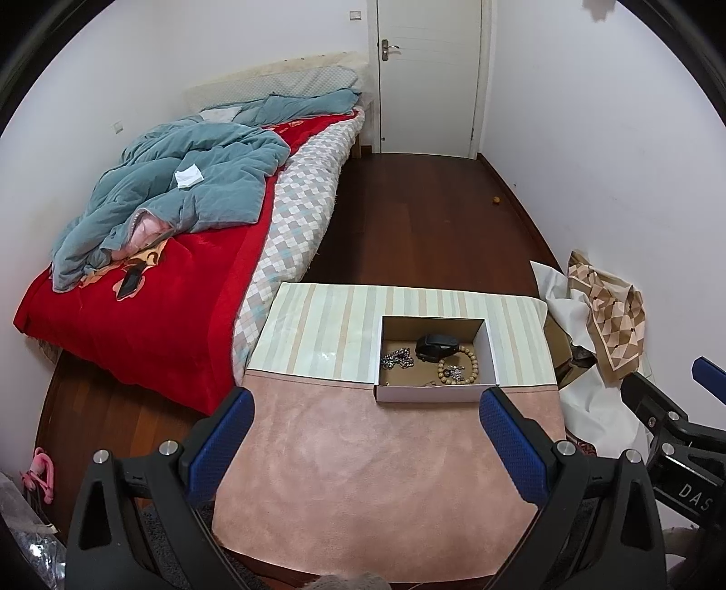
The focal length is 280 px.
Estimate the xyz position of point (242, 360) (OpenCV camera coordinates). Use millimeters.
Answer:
(-228, 98, 480)

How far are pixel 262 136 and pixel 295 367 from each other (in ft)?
2.889

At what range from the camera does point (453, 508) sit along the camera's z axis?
1.035 feet

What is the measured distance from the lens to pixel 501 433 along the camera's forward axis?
89 mm

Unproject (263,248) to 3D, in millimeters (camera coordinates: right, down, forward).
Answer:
(-245, -145, 632)

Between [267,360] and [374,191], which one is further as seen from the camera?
[374,191]

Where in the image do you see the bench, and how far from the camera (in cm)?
[386, 477], 35.5 cm

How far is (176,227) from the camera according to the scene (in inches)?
26.20

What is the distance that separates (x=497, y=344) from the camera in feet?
1.601

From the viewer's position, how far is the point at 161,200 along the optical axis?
25.12 inches

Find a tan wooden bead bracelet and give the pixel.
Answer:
(459,368)

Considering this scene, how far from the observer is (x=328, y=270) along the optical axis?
1272 millimetres

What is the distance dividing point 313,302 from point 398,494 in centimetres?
39.2

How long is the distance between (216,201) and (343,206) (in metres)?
1.072

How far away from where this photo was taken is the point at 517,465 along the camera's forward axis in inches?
2.89

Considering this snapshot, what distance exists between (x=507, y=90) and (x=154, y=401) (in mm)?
2701

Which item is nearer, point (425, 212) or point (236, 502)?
point (236, 502)

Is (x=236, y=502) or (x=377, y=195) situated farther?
(x=377, y=195)

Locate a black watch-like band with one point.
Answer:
(436, 347)

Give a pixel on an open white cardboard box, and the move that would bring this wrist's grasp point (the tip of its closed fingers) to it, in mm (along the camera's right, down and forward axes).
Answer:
(431, 393), offset (99, 90, 258)

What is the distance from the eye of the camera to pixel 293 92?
162.8 centimetres

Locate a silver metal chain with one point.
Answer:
[398,359]
